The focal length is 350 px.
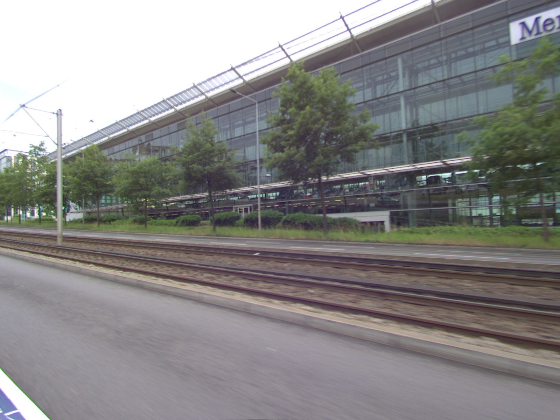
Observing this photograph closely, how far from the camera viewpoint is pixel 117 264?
37.9 feet

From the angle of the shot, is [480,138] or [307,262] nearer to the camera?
[307,262]

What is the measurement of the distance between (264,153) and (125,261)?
44.9 feet

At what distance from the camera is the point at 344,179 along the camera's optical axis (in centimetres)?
3850

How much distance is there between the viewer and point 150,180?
134ft

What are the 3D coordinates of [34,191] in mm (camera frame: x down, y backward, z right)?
(-3154, -58855, -43054)

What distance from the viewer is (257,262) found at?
10706mm

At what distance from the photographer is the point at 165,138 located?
60099 mm

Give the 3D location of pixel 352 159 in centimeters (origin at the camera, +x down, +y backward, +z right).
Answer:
(-333, -2374, 483)

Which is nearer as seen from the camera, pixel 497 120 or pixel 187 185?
pixel 497 120

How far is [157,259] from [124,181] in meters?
29.1

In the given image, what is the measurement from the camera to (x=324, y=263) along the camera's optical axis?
9.79 metres

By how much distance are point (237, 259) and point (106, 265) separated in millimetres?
4022

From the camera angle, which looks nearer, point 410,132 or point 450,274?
point 450,274

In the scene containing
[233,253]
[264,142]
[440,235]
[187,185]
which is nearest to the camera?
[233,253]

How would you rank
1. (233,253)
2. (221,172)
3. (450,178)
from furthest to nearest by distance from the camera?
(450,178), (221,172), (233,253)

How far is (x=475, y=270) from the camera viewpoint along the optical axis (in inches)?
350

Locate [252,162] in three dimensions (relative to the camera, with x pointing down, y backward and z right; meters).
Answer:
(-6.25, -47.46, -3.75)

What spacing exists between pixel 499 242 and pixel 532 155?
4.47m

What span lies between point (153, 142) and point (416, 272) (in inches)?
2420

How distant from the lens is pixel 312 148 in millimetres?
23565

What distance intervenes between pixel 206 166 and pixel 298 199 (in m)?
15.2

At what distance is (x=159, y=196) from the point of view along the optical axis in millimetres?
38799
